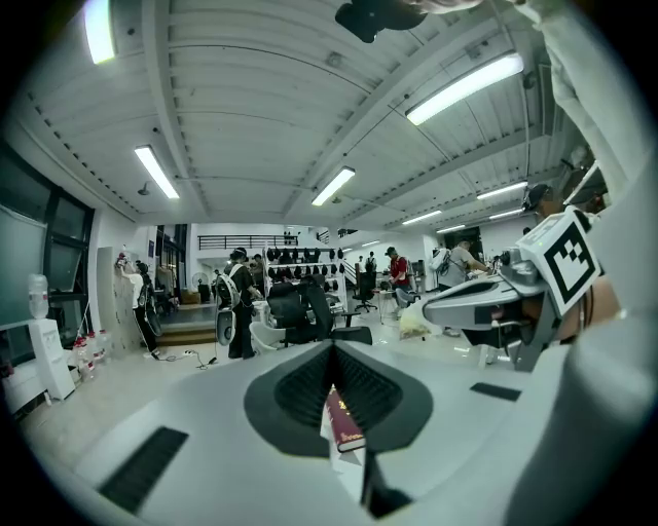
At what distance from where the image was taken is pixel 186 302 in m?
4.820

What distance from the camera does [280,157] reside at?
191.4 centimetres

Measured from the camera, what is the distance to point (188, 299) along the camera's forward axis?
494.0 centimetres

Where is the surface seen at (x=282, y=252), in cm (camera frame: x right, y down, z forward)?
(-102.3, -26.8, 334.4)

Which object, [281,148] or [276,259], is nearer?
[281,148]

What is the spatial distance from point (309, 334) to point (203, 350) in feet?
6.558

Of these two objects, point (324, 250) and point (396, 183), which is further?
point (324, 250)

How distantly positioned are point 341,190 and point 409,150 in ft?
5.047

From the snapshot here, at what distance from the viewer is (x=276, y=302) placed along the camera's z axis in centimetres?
212.5

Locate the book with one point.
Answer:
(341, 422)

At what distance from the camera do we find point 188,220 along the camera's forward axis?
2.836 metres

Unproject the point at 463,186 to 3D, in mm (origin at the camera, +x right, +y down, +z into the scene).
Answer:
(3116, -1808, 2697)

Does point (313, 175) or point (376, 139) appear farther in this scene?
point (313, 175)

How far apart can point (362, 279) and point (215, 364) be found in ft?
11.977

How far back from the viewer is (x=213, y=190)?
2.332 metres

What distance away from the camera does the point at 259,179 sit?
7.668 feet

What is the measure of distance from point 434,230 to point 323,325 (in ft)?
16.694

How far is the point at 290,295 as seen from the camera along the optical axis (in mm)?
2322
